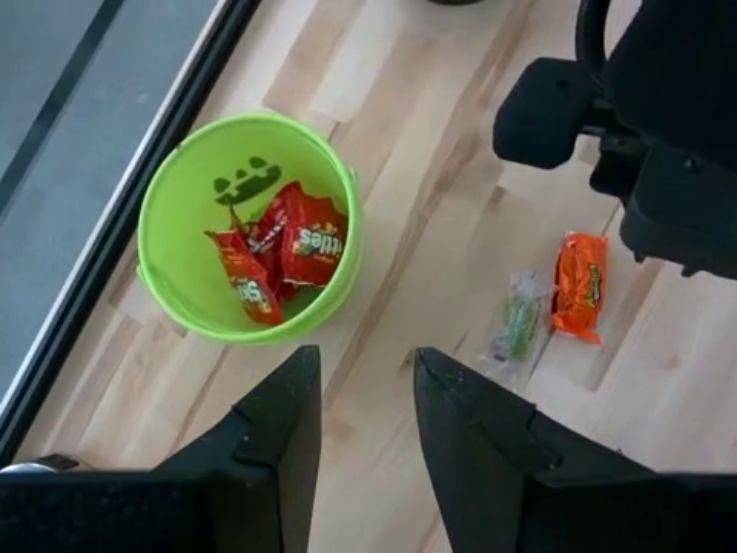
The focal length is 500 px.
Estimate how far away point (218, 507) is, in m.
0.036
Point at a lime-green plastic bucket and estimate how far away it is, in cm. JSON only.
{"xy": [252, 152], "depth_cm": 36.3}
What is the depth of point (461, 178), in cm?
39.8
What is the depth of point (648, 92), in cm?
12.1
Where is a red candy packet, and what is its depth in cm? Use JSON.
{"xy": [246, 271], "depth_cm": 34.5}
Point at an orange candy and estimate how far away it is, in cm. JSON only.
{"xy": [581, 275], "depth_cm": 35.0}
